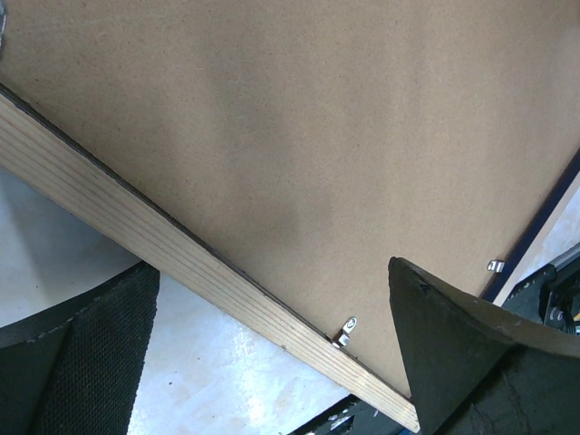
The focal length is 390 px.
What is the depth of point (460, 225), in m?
0.263
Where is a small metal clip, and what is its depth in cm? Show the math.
Location: (340, 339)
Opposite edges: (336, 346), (355, 317)
Size in the image = sqrt((355 - 336)^2 + (346 - 317)^2) = 35 px
True size: about 2.0 cm
Depth = focal length * true size / size in the image = 390 * 2.0 / 35 = 22.3 cm
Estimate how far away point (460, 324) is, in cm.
9.0
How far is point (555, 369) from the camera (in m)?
0.061
